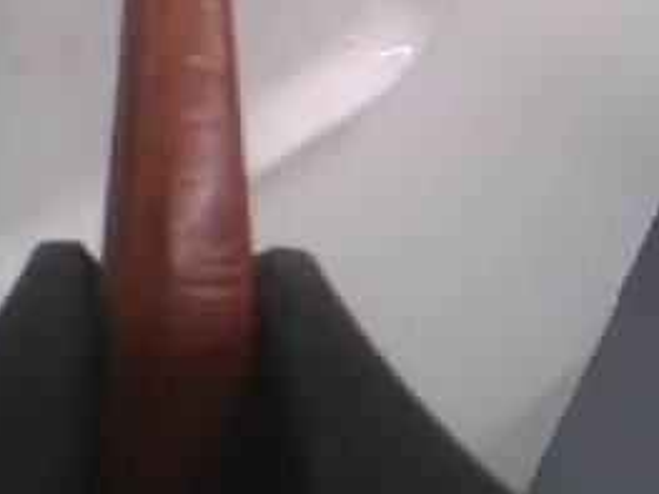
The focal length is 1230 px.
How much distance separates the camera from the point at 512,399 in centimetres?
64.3

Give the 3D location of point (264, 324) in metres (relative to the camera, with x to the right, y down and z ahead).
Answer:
(-0.005, 0.006, 0.104)

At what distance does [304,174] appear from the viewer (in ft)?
1.161

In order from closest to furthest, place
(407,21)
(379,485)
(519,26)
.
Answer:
(379,485), (407,21), (519,26)

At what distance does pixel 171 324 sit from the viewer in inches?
3.95

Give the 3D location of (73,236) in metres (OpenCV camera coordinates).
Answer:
(-0.059, -0.002, 0.283)

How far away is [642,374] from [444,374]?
681mm

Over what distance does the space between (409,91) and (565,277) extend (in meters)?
0.245

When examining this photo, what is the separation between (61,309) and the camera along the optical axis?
102mm

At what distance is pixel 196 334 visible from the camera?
0.101 m

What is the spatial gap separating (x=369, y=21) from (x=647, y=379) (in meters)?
0.903

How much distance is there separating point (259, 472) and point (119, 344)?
16 mm

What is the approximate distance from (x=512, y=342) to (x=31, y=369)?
0.510 metres

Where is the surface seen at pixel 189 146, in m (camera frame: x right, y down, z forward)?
(-0.011, -0.008, 0.101)

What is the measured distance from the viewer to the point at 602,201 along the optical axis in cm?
57.9

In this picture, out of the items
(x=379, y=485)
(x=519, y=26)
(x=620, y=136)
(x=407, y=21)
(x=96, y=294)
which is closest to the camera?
(x=379, y=485)

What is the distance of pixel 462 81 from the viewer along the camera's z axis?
40.0 cm

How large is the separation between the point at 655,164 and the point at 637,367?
598mm

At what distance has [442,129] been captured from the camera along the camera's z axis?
0.409 m

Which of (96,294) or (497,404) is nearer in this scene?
(96,294)

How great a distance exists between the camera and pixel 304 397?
0.304ft

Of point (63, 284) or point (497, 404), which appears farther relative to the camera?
point (497, 404)
